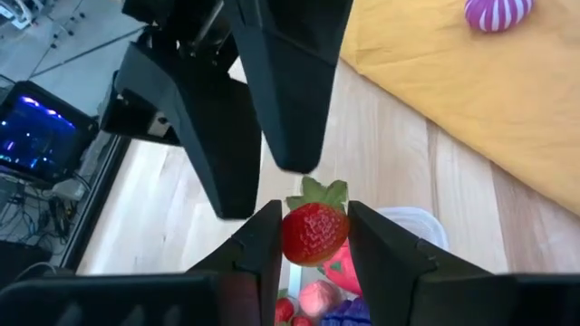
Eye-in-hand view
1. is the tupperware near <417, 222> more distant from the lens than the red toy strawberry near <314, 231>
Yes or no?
yes
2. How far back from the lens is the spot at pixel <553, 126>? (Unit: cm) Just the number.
23.2
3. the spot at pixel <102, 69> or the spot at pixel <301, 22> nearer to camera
spot at pixel <301, 22>
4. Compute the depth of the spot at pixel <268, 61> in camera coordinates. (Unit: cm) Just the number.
7.2
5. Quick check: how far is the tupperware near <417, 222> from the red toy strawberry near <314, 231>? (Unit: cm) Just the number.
13.8
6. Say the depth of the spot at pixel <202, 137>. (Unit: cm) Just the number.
9.6
